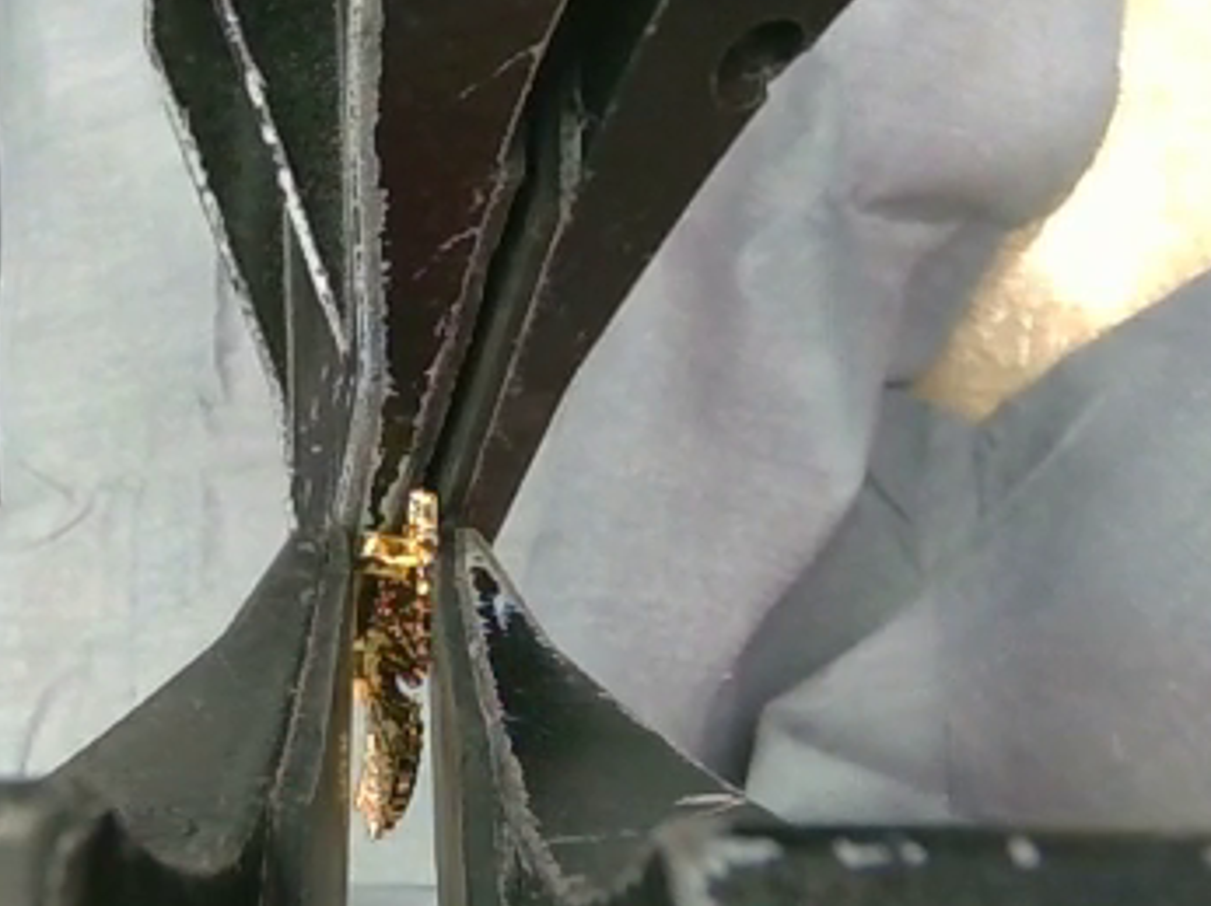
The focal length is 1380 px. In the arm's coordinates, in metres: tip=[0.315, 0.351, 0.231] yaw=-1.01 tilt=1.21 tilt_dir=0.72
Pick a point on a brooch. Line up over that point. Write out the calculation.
Brooch: at (390, 666)
Where the gripper would land: (657, 664)
Error right in the picture ~ 0.001 m
Error up in the picture ~ -0.013 m
Picture right, in the arm's axes = (cos(yaw), sin(yaw)) = (cos(-1.01), sin(-1.01)) = (0.532, -0.847)
Picture up, in the arm's axes = (-sin(yaw), cos(yaw)) = (0.847, 0.532)
Move = error right * picture right + error up * picture up = 0.001 * (0.532, -0.847) + (-0.013) * (0.847, 0.532) = (-0.010, -0.008) m
New position = tip + move = (0.315, 0.351) + (-0.010, -0.008) = (0.305, 0.343) m
Distance to move = sqrt((-0.010)**2 + (-0.008)**2) = 0.013 m
Lined up to begin with (within 0.02 m)? 0.013 < 0.02, so yes
